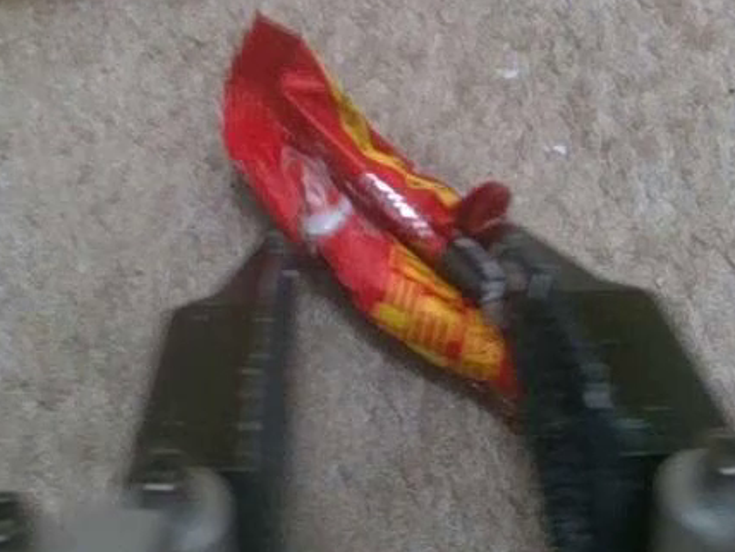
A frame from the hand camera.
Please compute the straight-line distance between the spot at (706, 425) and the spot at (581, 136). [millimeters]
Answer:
78 millimetres
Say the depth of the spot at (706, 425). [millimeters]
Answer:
85 millimetres
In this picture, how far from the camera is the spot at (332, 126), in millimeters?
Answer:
126 millimetres
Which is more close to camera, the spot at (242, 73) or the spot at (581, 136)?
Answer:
The spot at (242, 73)
